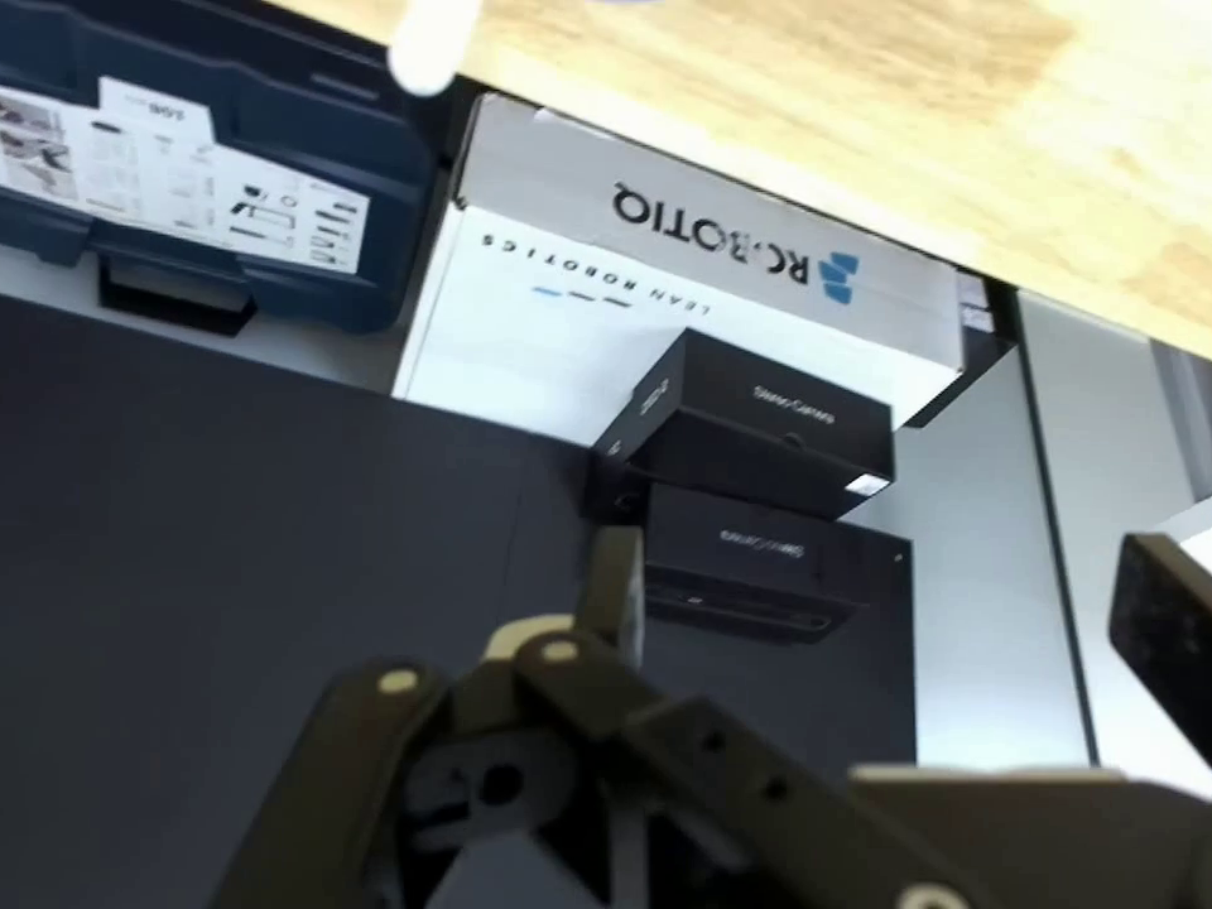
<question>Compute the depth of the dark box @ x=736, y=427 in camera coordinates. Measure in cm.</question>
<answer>approx. 70 cm</answer>
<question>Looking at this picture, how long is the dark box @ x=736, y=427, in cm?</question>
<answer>approx. 22 cm</answer>
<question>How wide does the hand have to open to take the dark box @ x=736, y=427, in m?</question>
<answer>approx. 0.12 m</answer>
